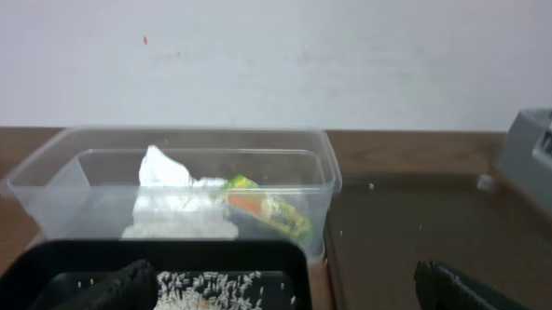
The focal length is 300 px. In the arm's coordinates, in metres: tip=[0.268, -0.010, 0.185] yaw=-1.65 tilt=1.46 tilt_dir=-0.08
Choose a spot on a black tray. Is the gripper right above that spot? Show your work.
Black tray: at (51, 273)
Going straight down, the gripper lands: below the image
Gap right in the image ≈ -0.225 m
Gap up in the image ≈ 0.137 m
Image right, in the arm's axes = (cos(yaw), sin(yaw)) = (cos(-1.65), sin(-1.65)) = (-0.079, -0.997)
Image up, in the arm's axes = (-sin(yaw), cos(yaw)) = (0.997, -0.079)
Move = gap right × image right + gap up × image up = -0.225 × (-0.079, -0.997) + 0.137 × (0.997, -0.079) = (0.154, 0.214) m
Target = tip + move = (0.268, -0.010) + (0.154, 0.214) = (0.422, 0.204) m
Distance to move = √(0.154² + 0.214²) = 0.264 m
Lined up (within 0.02 m)? 0.264 ≥ 0.02, so no
